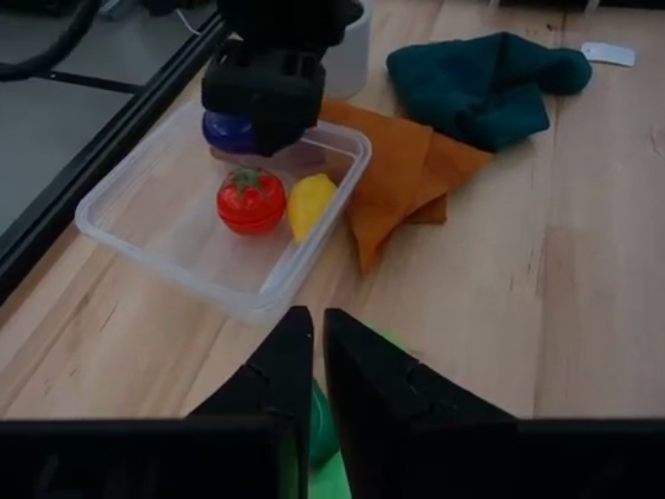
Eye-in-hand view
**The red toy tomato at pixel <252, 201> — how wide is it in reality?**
5.2 centimeters

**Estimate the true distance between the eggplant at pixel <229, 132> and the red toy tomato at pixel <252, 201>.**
5.4 centimeters

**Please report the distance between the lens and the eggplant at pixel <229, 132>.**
33.0 centimeters

